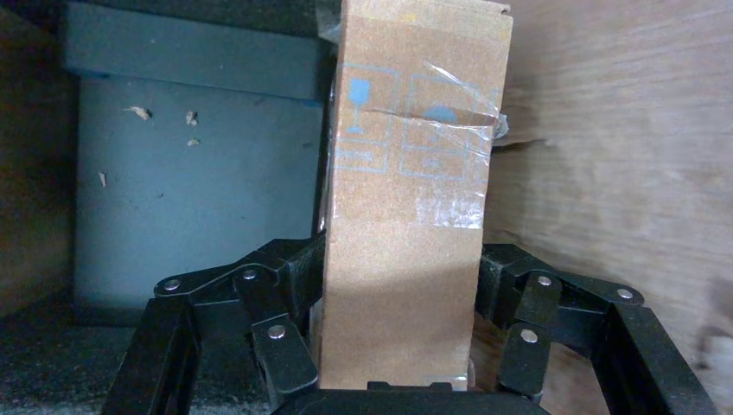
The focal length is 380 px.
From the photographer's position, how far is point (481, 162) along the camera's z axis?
136mm

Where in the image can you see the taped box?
(405, 207)
